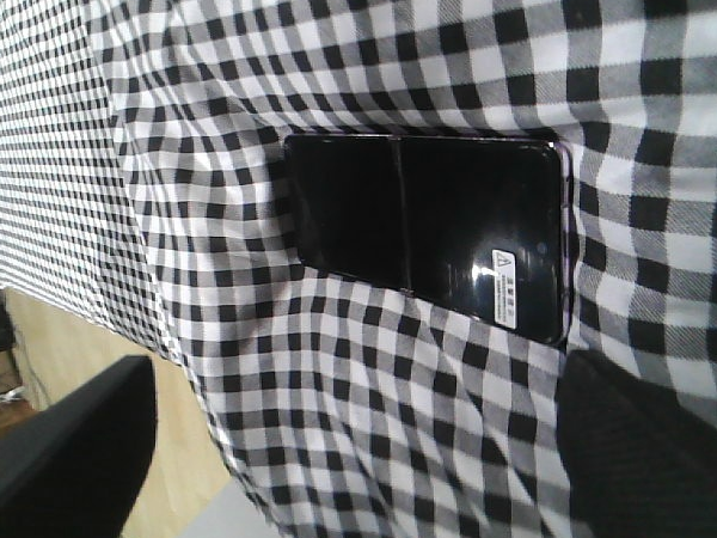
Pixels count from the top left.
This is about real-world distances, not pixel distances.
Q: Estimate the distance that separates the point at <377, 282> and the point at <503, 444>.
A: 10 cm.
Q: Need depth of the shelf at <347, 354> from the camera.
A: Shelf not found.
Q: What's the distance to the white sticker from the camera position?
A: 23 cm.
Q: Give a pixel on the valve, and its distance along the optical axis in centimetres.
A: No valve in view.
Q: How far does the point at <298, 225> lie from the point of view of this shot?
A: 33 cm.
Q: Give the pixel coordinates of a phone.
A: <426, 238>
